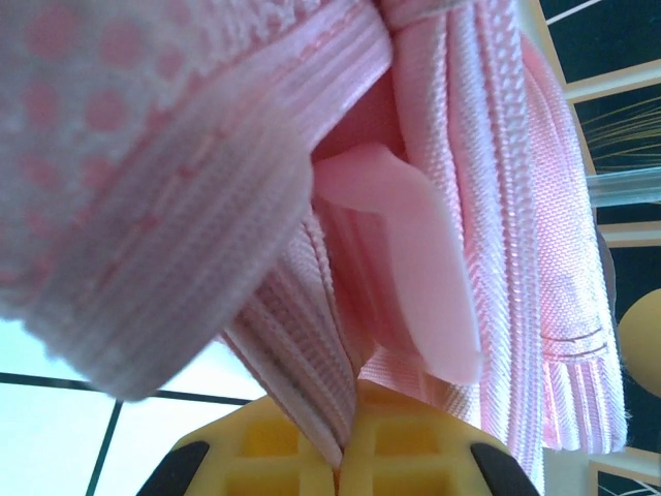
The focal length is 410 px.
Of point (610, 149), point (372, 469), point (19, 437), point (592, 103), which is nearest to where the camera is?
point (372, 469)

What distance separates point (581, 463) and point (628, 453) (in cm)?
6.4

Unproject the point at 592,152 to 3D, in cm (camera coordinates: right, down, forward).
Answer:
(42.0, -15.6, 64.4)

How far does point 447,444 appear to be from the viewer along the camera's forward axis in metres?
0.064

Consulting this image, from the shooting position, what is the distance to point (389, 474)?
58 mm

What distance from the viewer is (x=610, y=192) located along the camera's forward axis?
0.696m

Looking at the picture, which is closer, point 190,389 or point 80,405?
point 80,405

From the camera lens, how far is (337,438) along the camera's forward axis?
65mm

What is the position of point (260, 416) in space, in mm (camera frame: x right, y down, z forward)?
(-12, 30, 73)

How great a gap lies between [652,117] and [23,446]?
2.396 ft

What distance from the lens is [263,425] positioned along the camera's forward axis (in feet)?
0.233

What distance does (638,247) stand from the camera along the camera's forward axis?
66.2cm

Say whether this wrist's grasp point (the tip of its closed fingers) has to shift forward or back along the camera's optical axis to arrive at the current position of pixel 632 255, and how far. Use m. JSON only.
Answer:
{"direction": "forward", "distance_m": 0.570}

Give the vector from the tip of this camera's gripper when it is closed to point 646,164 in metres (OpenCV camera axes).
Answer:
(0.507, -0.171, 0.554)

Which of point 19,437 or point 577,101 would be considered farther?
point 577,101

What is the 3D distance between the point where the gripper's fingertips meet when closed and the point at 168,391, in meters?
0.157

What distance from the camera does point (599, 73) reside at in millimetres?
498

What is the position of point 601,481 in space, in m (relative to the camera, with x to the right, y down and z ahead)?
(0.400, 0.338, 0.593)

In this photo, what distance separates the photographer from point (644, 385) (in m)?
0.600

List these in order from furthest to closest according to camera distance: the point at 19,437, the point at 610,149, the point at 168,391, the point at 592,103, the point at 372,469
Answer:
the point at 610,149 → the point at 592,103 → the point at 168,391 → the point at 19,437 → the point at 372,469

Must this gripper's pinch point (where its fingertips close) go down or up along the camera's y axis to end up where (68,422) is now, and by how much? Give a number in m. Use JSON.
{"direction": "down", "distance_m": 0.043}

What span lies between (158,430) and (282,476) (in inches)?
7.25

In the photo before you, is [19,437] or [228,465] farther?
[19,437]

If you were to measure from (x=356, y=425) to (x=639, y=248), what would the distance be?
778 mm

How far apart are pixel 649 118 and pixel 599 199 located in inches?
7.36

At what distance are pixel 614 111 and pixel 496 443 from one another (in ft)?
2.119

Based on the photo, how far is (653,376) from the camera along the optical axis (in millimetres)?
598
